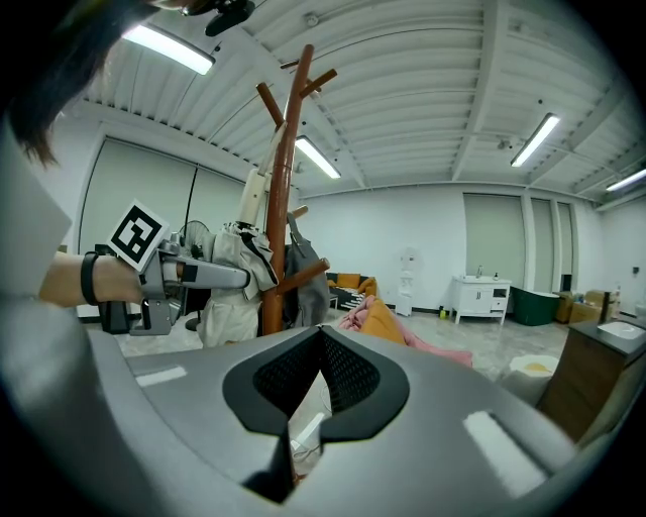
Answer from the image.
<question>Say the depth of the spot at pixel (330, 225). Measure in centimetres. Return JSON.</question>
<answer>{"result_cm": 361.6}</answer>
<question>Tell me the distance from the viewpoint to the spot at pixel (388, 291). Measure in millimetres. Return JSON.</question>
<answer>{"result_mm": 2919}</answer>
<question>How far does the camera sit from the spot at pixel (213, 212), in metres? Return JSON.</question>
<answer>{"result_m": 2.354}</answer>
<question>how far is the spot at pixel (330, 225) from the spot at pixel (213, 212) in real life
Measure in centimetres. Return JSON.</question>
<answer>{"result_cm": 249.7}</answer>
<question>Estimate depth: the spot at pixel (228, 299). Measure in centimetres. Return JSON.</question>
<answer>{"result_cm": 17.6}</answer>
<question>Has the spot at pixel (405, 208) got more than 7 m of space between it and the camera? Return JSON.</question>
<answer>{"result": false}</answer>
